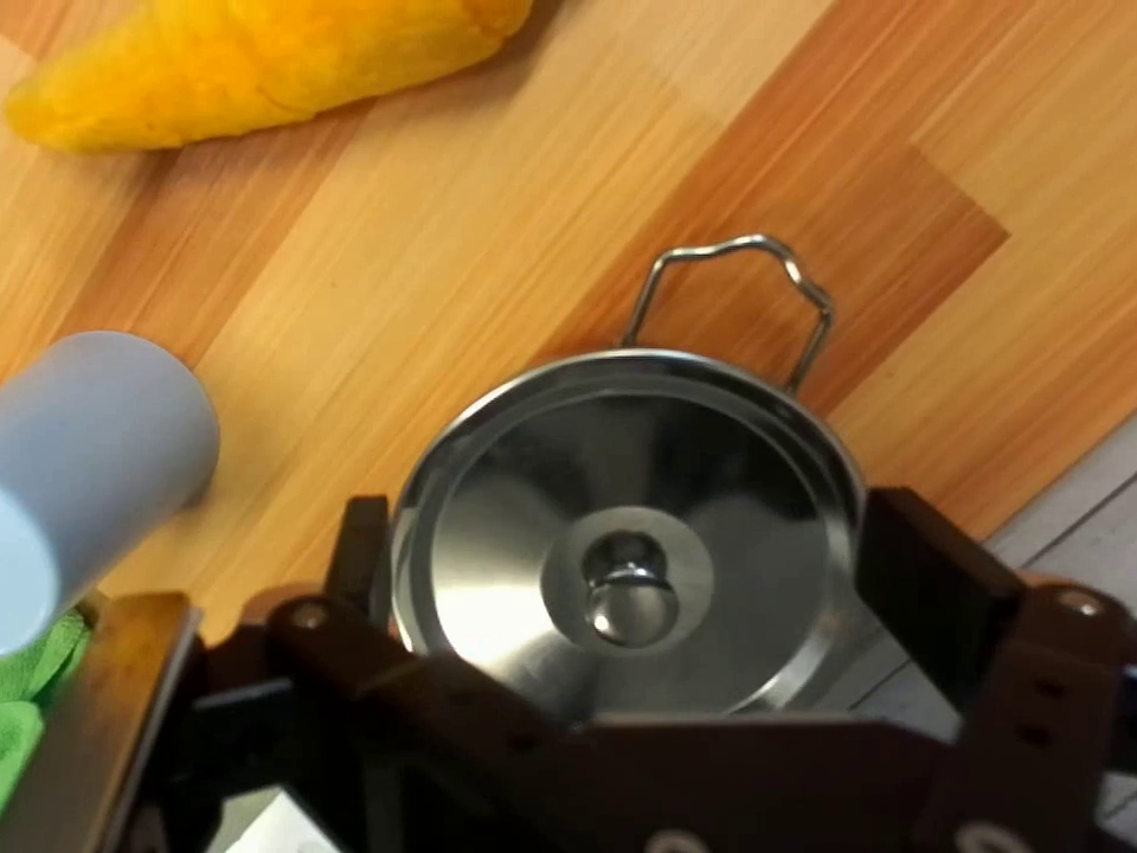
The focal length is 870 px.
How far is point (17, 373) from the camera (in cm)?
19.0
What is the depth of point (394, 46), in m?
0.15
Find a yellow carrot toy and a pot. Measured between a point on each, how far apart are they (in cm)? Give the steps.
Yellow carrot toy: pixel (205, 69), depth ≈ 15.3 cm
Pot: pixel (627, 523), depth ≈ 17.6 cm
Gap across the image ≈ 11.3 cm
Depth gap = 17.6 - 15.3 = 2.3 cm
Straight-line distance = sqrt(gap across the image^2 + depth gap^2) = sqrt(11.3^2 + 2.3^2) = 11.5 cm
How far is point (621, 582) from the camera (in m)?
0.18
